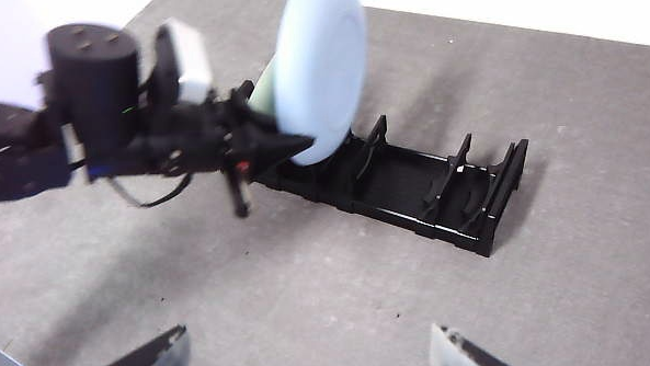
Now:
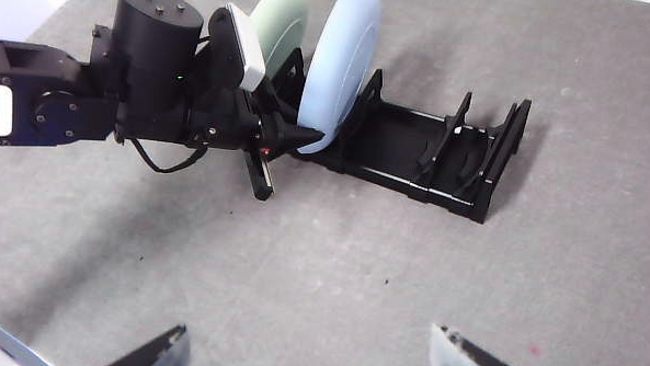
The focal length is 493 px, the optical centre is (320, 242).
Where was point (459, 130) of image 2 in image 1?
[462, 169]
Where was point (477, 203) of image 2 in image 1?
[482, 237]
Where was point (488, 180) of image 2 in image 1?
[490, 215]
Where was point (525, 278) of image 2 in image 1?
[532, 309]
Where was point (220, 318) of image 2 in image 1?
[239, 355]
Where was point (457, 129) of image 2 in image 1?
[460, 168]
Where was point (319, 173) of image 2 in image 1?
[330, 214]
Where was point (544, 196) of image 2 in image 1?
[546, 229]
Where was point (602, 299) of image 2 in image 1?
[608, 327]
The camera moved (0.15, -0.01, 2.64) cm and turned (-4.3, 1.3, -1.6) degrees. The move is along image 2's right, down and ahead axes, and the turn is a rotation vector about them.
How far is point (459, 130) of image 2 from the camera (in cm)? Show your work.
In image 1: (462, 169)
Lens distortion: small
With the camera's turn undone = (462, 169) rotated by (4.3, -1.3, 1.6) degrees = (454, 135)
Shift in x = 454 - 459 = -5 px, too small to triangulate
Depth by eye ≈ 60.0 cm
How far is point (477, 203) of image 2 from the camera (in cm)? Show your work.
In image 1: (482, 237)
Lens distortion: small
With the camera's turn undone = (482, 237) rotated by (4.3, -1.3, 1.6) degrees = (471, 204)
Shift in x = 471 - 477 = -6 px, too small to triangulate
Depth by eye ≈ 53.4 cm
